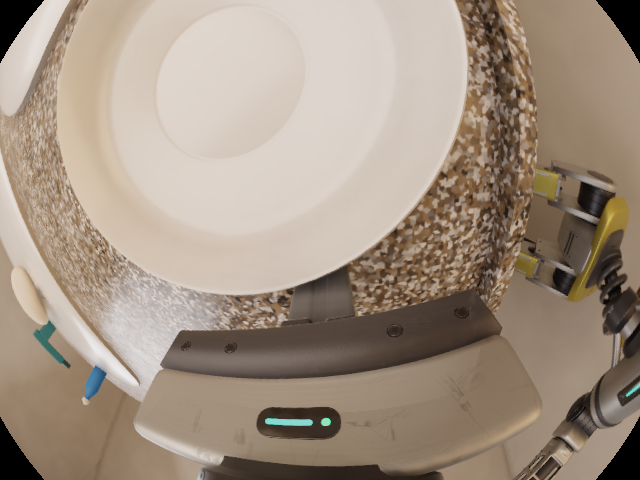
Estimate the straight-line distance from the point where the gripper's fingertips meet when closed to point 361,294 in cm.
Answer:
5.1

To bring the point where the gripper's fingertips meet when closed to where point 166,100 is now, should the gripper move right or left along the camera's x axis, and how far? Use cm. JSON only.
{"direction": "left", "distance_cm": 9.7}

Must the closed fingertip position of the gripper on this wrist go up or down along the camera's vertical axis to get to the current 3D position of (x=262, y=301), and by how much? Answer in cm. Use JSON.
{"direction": "down", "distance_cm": 4.4}

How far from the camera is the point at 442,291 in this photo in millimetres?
174

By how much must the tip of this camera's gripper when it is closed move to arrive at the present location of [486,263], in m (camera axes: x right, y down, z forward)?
(0.144, 0.012, 0.004)

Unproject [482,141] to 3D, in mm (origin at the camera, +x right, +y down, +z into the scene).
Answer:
(107, -65, 107)

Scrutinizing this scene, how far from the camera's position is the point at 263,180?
115mm

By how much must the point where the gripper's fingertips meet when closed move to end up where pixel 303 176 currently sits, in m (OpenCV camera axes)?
(-0.013, -0.042, -0.041)

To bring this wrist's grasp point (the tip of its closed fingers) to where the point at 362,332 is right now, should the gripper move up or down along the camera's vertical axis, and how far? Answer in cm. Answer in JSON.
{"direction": "down", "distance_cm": 1.7}

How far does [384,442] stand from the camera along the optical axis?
0.028 metres

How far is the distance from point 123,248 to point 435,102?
0.179 meters

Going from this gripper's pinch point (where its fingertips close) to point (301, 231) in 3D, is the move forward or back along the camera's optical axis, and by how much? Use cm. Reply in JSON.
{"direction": "back", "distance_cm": 3.9}

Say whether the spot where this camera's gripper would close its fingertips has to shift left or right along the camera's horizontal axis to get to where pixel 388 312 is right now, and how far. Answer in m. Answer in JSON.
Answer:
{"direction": "right", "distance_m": 0.016}

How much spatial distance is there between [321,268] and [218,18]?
0.150 metres

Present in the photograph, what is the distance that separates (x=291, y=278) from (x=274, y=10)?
0.466ft

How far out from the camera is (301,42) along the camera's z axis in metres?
0.080

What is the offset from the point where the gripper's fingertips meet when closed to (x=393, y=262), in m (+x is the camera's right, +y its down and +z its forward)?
(0.050, 0.008, 0.005)

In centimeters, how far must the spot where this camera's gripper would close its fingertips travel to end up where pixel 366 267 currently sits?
3.3

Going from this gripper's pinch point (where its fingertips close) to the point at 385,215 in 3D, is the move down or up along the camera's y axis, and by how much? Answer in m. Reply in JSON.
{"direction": "up", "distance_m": 0.019}

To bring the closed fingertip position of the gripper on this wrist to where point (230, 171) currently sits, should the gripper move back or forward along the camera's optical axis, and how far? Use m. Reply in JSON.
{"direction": "back", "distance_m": 0.038}
